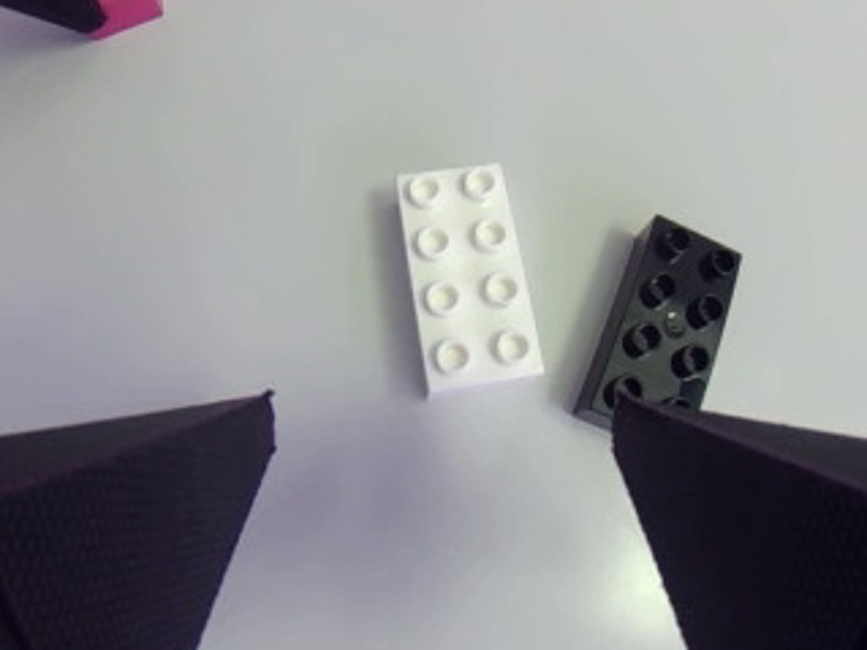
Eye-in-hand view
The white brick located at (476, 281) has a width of 3 centimetres.
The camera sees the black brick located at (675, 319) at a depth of 17 centimetres.
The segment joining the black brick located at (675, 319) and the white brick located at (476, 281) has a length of 6 centimetres.
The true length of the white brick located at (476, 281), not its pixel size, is 6 centimetres.
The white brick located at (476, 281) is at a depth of 17 centimetres.
